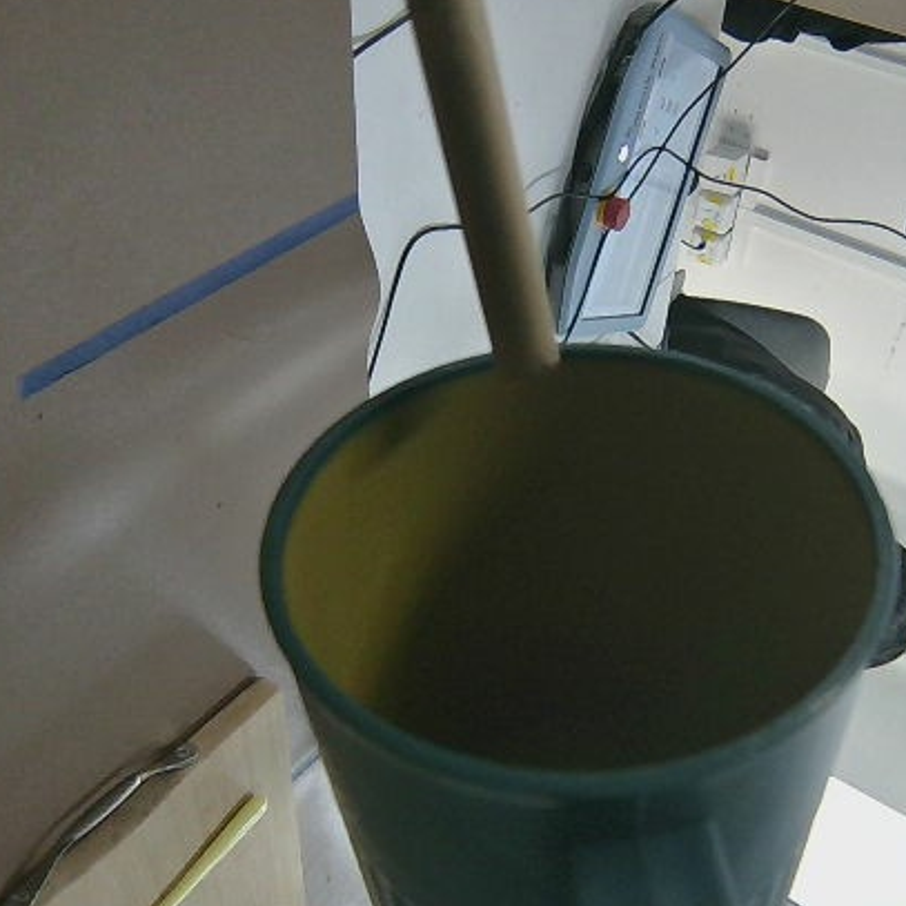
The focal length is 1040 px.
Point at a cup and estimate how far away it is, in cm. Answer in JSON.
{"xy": [555, 668], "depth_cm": 18.8}
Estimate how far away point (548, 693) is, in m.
0.191
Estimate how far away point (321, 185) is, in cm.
48.3
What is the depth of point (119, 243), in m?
0.396
